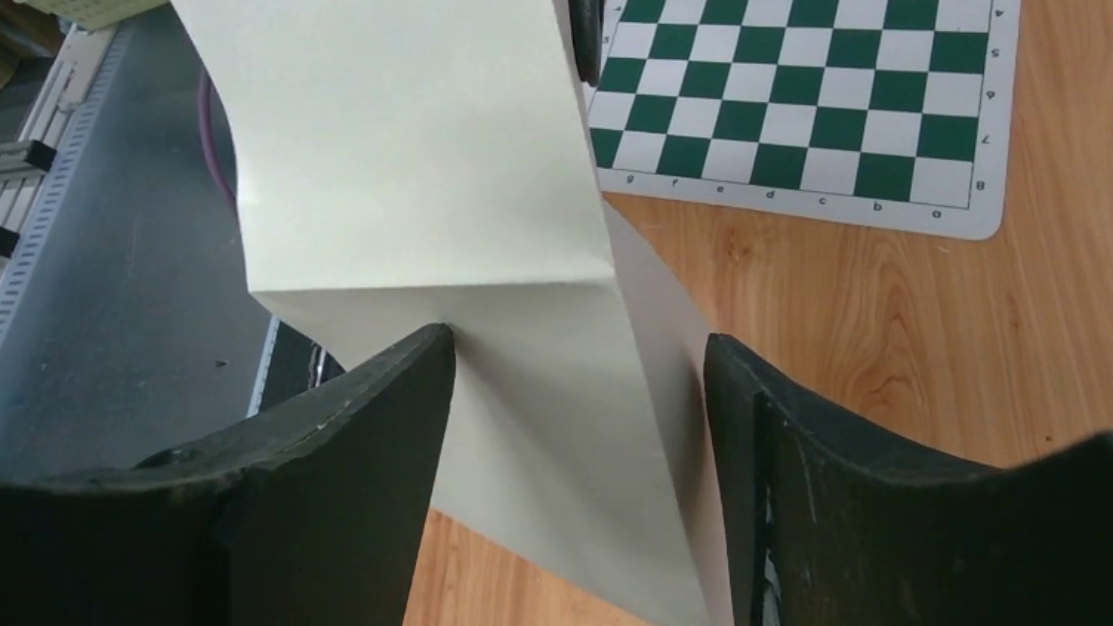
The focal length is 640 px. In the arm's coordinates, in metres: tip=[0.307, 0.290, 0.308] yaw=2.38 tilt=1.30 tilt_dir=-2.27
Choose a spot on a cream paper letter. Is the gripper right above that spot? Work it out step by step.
Cream paper letter: pixel (418, 126)
Going straight down, the gripper lands at: (576, 343)
Gap right in the picture ≈ -0.025 m
Gap up in the picture ≈ 0.037 m
Picture right, in the arm's axes = (cos(yaw), sin(yaw)) = (cos(2.38), sin(2.38)) = (-0.724, 0.690)
Picture up, in the arm's axes = (-sin(yaw), cos(yaw)) = (-0.690, -0.724)
Move = gap right × picture right + gap up × picture up = -0.025 × (-0.724, 0.690) + 0.037 × (-0.690, -0.724) = (-0.007, -0.044) m
New position = tip + move = (0.307, 0.290) + (-0.007, -0.044) = (0.300, 0.246) m
Distance to move = √((-0.007)² + (-0.044)²) = 0.045 m
Lined up (within 0.02 m)? 0.045 ≥ 0.02, so no
